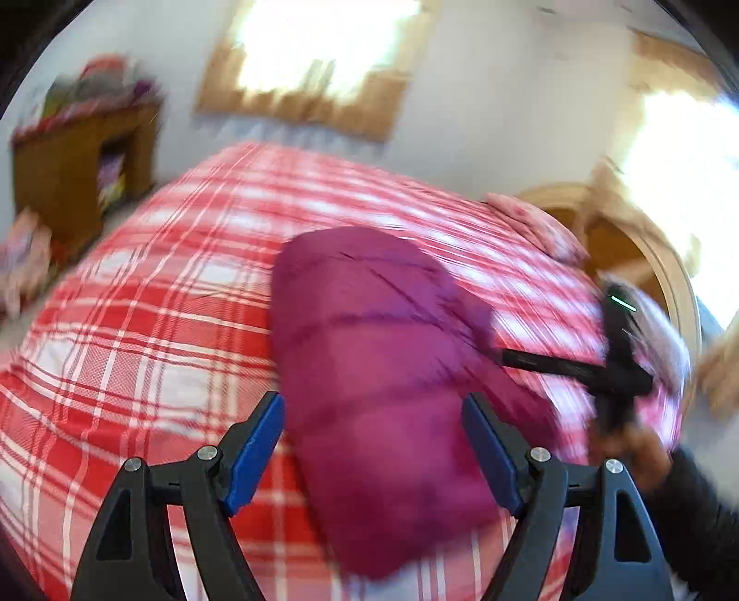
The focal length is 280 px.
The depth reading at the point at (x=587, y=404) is 36.6cm.
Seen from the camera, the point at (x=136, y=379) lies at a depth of 17.4cm.
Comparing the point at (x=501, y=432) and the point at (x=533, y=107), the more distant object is the point at (x=533, y=107).
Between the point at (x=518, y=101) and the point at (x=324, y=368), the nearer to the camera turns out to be the point at (x=324, y=368).
